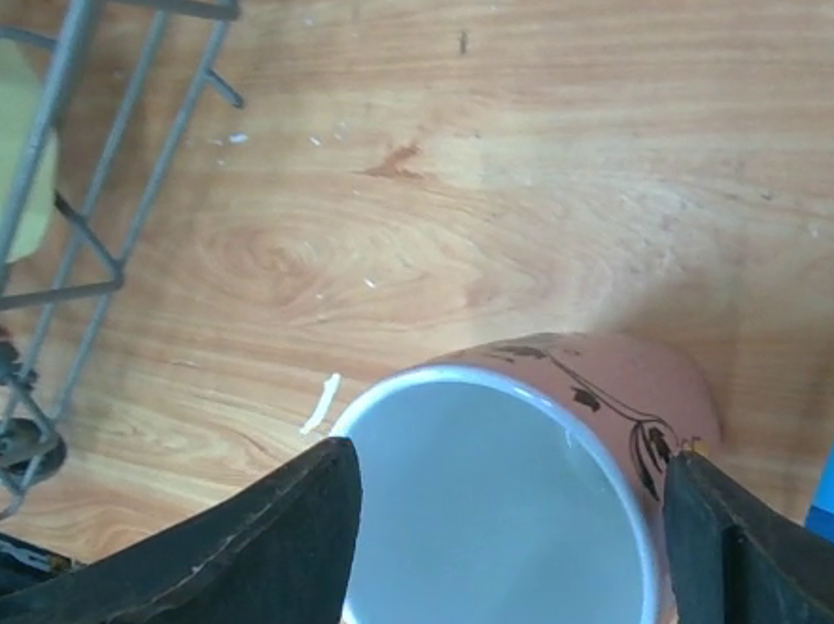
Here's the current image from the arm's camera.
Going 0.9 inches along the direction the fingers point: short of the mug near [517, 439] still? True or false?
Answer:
true
